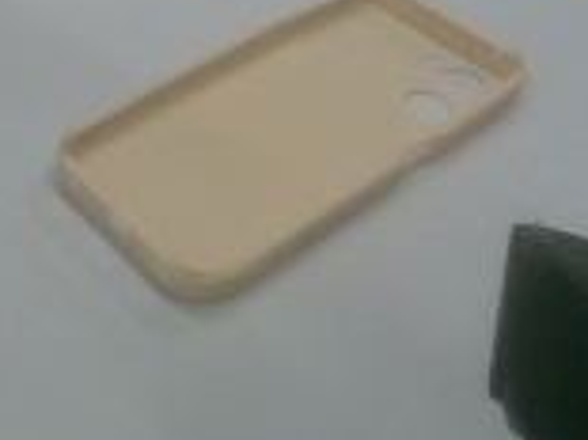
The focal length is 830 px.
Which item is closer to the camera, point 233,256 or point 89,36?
point 233,256

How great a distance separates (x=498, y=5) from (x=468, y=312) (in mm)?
167

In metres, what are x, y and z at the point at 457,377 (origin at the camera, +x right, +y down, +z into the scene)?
(0.044, 0.044, 0.240)

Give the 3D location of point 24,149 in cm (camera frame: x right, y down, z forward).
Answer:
(-9.4, -2.4, 27.6)

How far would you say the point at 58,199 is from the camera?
264mm

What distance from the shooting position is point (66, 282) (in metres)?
0.242

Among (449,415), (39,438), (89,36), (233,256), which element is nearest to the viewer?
(39,438)

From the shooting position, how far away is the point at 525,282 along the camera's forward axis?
0.320ft

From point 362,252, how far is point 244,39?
0.101 metres

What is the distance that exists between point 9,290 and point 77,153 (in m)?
0.059

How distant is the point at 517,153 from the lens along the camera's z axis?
1.003 feet

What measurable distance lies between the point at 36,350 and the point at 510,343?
0.160 meters

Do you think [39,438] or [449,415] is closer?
[39,438]

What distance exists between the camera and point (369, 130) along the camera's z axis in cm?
30.2

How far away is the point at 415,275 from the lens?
0.263 metres

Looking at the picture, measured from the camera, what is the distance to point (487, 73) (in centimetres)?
33.3

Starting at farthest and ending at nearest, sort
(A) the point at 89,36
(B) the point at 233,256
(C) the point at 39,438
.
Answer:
(A) the point at 89,36 → (B) the point at 233,256 → (C) the point at 39,438

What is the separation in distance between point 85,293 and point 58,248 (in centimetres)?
2.0

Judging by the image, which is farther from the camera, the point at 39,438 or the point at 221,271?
the point at 221,271

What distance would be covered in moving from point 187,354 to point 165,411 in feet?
0.062

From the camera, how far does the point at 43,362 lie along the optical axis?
224 millimetres

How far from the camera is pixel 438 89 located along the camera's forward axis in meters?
0.322

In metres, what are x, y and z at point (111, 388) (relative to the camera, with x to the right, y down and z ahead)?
(-0.050, 0.046, 0.222)
